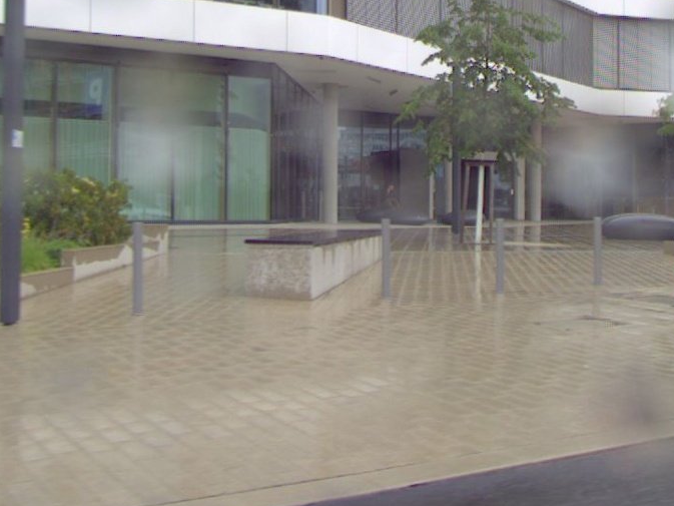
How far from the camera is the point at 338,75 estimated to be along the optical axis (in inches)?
1275

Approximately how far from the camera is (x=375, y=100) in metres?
40.7

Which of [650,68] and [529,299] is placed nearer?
[529,299]

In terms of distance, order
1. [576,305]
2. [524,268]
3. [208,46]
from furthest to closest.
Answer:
[208,46] → [524,268] → [576,305]

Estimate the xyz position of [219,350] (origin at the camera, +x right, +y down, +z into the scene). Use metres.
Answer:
(-0.96, 0.75, 8.10)

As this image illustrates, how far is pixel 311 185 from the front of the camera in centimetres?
3774

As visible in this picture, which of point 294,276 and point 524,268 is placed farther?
point 524,268

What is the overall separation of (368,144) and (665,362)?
37.1 meters

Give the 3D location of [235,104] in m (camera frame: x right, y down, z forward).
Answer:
(-7.47, -10.43, 71.34)

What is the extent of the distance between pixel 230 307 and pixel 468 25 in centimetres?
1252

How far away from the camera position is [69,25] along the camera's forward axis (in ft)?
75.4

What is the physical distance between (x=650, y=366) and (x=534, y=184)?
38.9m

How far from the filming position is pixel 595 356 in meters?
8.16

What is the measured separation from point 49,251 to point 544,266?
726 centimetres

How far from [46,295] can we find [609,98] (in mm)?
36053

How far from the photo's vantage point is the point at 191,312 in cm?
976

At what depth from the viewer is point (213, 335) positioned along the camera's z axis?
340 inches

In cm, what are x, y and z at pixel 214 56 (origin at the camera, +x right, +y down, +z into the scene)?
(-343, -526, 2708)

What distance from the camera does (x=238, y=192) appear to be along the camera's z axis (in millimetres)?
61754

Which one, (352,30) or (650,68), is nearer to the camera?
(352,30)

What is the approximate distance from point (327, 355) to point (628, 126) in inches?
2031

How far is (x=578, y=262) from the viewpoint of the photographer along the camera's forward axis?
1563 cm

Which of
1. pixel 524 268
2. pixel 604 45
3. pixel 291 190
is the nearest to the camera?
pixel 524 268
